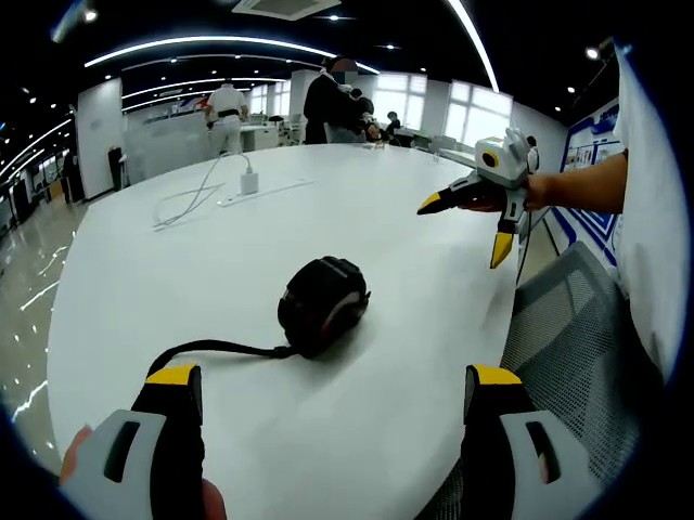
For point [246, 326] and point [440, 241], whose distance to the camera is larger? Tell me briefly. It's point [440, 241].
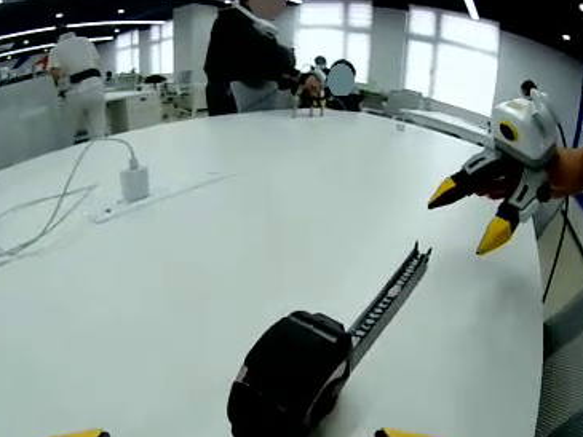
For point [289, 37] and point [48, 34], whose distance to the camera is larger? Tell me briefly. It's point [289, 37].
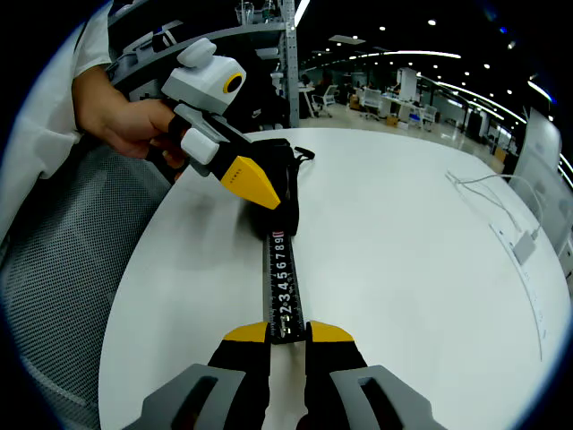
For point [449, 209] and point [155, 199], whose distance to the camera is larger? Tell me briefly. It's point [155, 199].
